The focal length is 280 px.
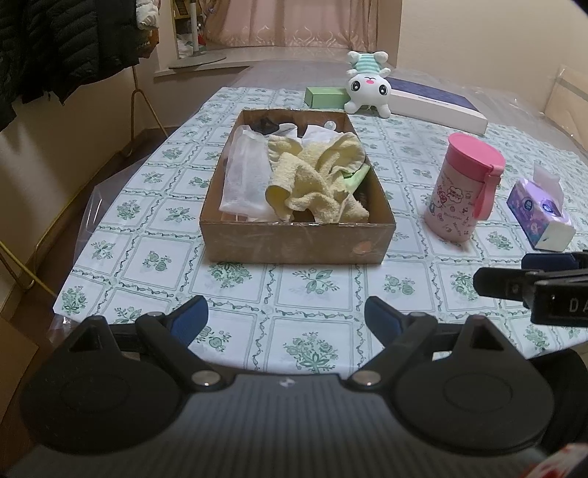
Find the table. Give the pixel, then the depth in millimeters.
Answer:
(323,279), 313 millimeters

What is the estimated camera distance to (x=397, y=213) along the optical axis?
0.391 meters

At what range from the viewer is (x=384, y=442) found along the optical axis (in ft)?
0.121

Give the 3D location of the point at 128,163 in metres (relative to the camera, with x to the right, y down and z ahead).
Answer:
(-1.008, -0.436, 1.497)

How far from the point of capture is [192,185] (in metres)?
0.442

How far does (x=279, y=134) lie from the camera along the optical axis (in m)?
0.516

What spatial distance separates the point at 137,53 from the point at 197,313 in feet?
3.972

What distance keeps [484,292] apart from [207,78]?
1.747m

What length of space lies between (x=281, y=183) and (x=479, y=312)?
28.7 centimetres

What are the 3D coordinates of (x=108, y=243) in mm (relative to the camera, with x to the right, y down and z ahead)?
(-263, 17, 341)

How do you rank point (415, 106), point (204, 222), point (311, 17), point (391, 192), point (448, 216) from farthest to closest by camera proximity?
point (311, 17) → point (415, 106) → point (391, 192) → point (448, 216) → point (204, 222)

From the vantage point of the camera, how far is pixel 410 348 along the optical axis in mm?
68

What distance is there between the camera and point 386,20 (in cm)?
136.1

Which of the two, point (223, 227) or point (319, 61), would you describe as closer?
point (223, 227)

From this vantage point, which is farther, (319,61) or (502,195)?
(319,61)

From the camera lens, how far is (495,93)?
1.092m

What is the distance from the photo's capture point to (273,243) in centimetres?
29.9

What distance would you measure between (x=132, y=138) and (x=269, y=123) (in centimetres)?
148.3
